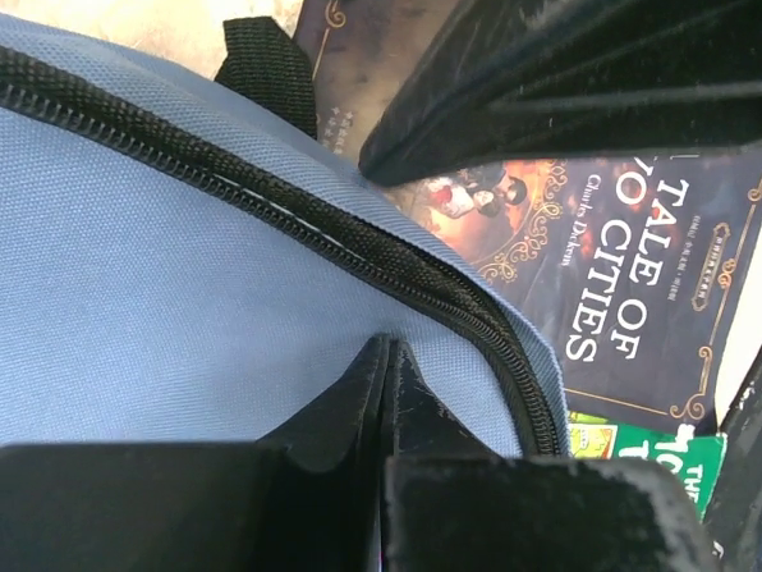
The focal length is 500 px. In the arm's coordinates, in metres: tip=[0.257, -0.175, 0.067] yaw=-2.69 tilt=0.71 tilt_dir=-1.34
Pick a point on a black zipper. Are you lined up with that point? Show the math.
Black zipper: pixel (38, 91)
Spot straight below the gripper: (375, 321)
Offset right in the image ≈ -0.069 m
Offset up in the image ≈ 0.064 m
Image right, in the arm's axes = (cos(yaw), sin(yaw)) = (cos(-2.69), sin(-2.69)) = (-0.900, -0.436)
Image up, in the arm's axes = (-sin(yaw), cos(yaw)) = (0.436, -0.900)
Move = offset right × image right + offset up × image up = -0.069 × (-0.900, -0.436) + 0.064 × (0.436, -0.900) = (0.090, -0.028) m
Target = tip + move = (0.257, -0.175) + (0.090, -0.028) = (0.347, -0.203) m
Distance to move = √(0.090² + (-0.028)²) = 0.094 m
Lined up (within 0.02 m)? 0.094 ≥ 0.02, so no
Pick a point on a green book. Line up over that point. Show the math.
Green book: pixel (692, 457)
Spot straight below the gripper: (375, 321)
Offset right in the image ≈ 0.146 m
Offset up in the image ≈ -0.072 m
Image right, in the arm's axes = (cos(yaw), sin(yaw)) = (cos(-2.69), sin(-2.69)) = (-0.900, -0.436)
Image up, in the arm's axes = (-sin(yaw), cos(yaw)) = (0.436, -0.900)
Move = offset right × image right + offset up × image up = 0.146 × (-0.900, -0.436) + (-0.072) × (0.436, -0.900) = (-0.163, 0.001) m
Target = tip + move = (0.257, -0.175) + (-0.163, 0.001) = (0.094, -0.174) m
Distance to move = √((-0.163)² + 0.001²) = 0.163 m
Already lined up (within 0.02 m)? 0.163 ≥ 0.02, so no
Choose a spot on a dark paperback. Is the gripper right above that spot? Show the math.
Dark paperback: pixel (623, 255)
Spot straight below the gripper: (375, 321)
Offset right in the image ≈ 0.102 m
Offset up in the image ≈ 0.022 m
Image right, in the arm's axes = (cos(yaw), sin(yaw)) = (cos(-2.69), sin(-2.69)) = (-0.900, -0.436)
Image up, in the arm's axes = (-sin(yaw), cos(yaw)) = (0.436, -0.900)
Move = offset right × image right + offset up × image up = 0.102 × (-0.900, -0.436) + 0.022 × (0.436, -0.900) = (-0.082, -0.064) m
Target = tip + move = (0.257, -0.175) + (-0.082, -0.064) = (0.175, -0.239) m
Distance to move = √((-0.082)² + (-0.064)²) = 0.104 m
Lined up (within 0.02 m)? 0.104 ≥ 0.02, so no
